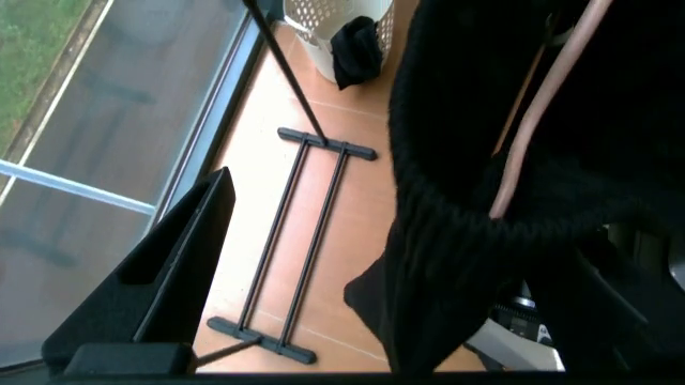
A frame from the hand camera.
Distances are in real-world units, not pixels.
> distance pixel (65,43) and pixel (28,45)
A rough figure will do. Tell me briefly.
Straight line: 0.08 m.
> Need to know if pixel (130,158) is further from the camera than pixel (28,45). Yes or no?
Yes
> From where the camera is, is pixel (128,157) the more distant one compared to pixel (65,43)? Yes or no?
Yes
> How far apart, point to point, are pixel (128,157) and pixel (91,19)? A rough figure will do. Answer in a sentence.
The distance is about 0.39 m.
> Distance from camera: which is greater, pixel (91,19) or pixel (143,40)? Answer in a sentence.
Pixel (143,40) is further.
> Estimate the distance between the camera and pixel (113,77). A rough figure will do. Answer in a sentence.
The depth is 0.90 m.
